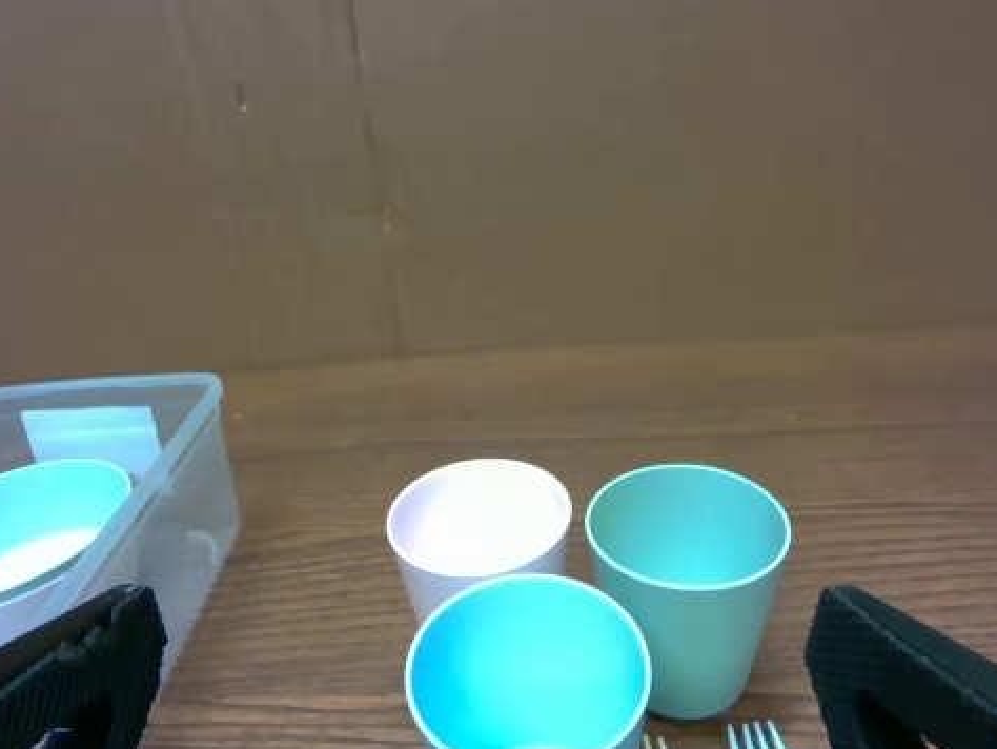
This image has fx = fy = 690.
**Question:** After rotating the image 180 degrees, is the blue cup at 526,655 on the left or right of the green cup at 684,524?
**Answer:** right

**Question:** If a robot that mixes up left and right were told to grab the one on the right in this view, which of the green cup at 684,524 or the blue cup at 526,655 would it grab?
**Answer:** the blue cup

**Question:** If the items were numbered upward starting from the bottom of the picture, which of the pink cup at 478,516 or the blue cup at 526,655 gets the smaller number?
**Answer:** the blue cup

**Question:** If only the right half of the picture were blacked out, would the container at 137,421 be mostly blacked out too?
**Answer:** no

